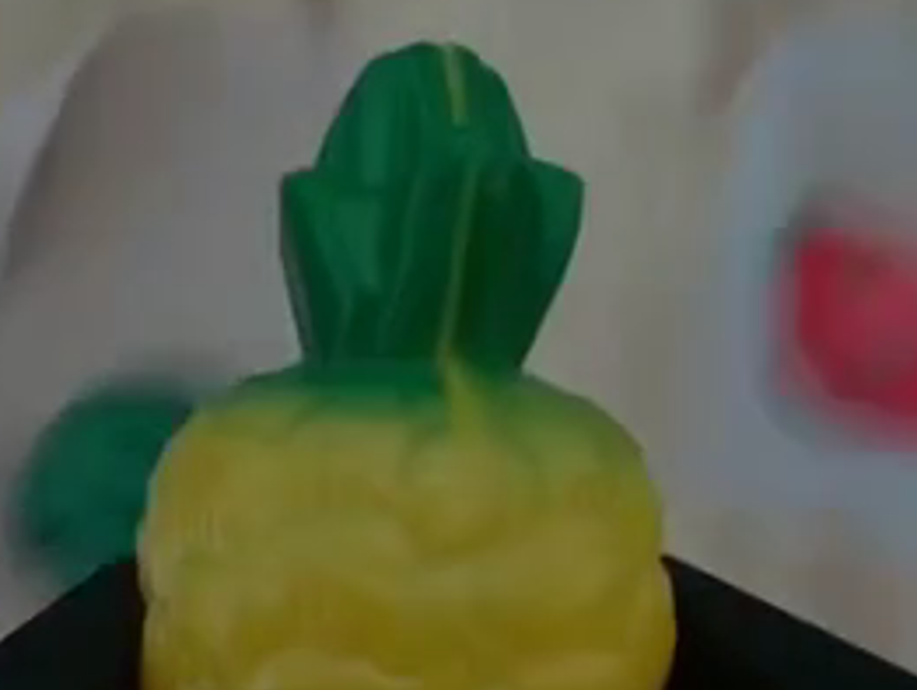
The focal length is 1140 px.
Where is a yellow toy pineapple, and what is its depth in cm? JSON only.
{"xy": [404, 681], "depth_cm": 7.6}
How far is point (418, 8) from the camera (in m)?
0.379
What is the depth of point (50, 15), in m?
0.366
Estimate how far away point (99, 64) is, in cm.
34.8
